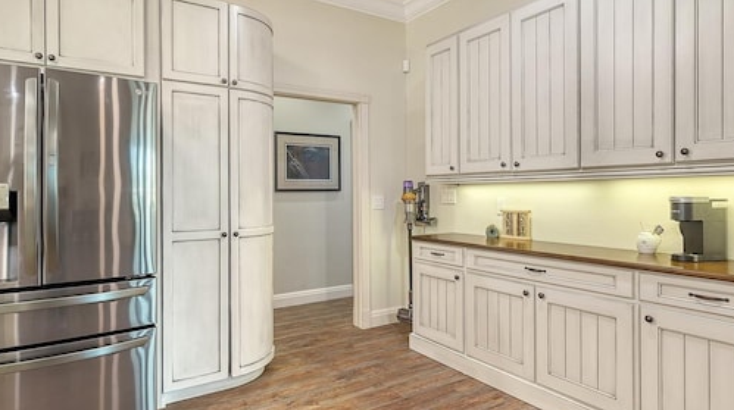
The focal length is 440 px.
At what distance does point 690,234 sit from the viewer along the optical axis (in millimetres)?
2284

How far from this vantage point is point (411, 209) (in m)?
4.23

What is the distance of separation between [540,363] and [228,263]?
203 cm

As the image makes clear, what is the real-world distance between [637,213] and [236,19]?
279 cm

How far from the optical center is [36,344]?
197 centimetres

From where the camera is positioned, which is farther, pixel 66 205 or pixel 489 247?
pixel 489 247

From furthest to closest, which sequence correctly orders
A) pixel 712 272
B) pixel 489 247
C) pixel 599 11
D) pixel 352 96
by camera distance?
pixel 352 96
pixel 489 247
pixel 599 11
pixel 712 272

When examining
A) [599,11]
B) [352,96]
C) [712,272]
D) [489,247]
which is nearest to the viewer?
[712,272]

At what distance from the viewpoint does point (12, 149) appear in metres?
1.92

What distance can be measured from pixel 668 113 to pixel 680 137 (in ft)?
0.44

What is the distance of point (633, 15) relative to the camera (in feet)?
7.77

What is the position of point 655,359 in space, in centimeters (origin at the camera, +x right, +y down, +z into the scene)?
(137, 73, 217)

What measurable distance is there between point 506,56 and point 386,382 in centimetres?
239

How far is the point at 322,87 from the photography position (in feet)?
13.0

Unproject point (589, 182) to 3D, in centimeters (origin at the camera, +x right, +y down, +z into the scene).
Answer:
(146, -15, 294)

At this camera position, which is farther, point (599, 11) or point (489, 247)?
point (489, 247)

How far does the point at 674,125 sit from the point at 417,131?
242 centimetres

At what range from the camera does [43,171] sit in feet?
6.53

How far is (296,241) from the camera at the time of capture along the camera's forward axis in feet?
17.1

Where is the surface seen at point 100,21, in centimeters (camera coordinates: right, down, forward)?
(-151, -104, 243)

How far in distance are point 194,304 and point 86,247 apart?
0.84 meters

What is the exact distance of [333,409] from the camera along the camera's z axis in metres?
2.70

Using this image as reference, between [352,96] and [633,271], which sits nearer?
[633,271]
